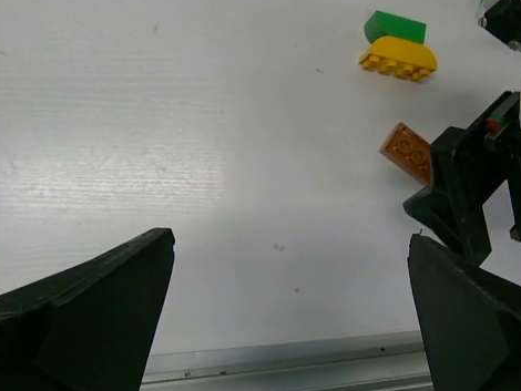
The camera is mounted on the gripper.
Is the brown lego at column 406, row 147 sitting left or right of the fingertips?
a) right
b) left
a) right
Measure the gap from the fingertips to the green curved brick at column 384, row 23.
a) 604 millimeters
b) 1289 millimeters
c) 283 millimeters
c) 283 millimeters
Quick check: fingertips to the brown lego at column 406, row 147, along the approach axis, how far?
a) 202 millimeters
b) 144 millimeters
a) 202 millimeters
